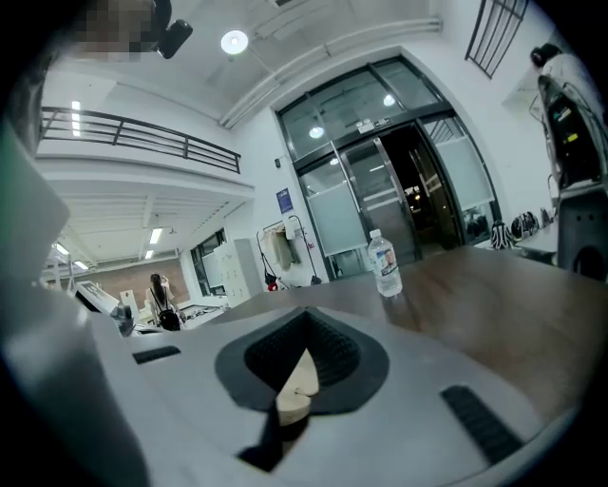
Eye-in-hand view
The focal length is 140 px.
Depth comparison between point (259, 204) and point (401, 230): which is farther? Answer in a sentence.
Of point (259, 204) and point (401, 230), the camera is farther from point (259, 204).
How much distance separates the camera from point (212, 201)? (Unit: feet) Answer in a sentence.
Point (212, 201) sits 10.3 feet from the camera.
Is point (286, 117) located more distant from the camera compared to point (429, 203)? Answer yes or no.
Yes.
what depth is point (430, 177) at
(Unit: feet) Answer in a sentence.
The range from the camera to point (430, 177) is 6.6 feet.
Work out how far point (309, 227) is from the camera's viewpoint. (Unit: feet) Answer in a sentence.
From where the picture was taken, point (309, 227) is about 8.9 feet away.
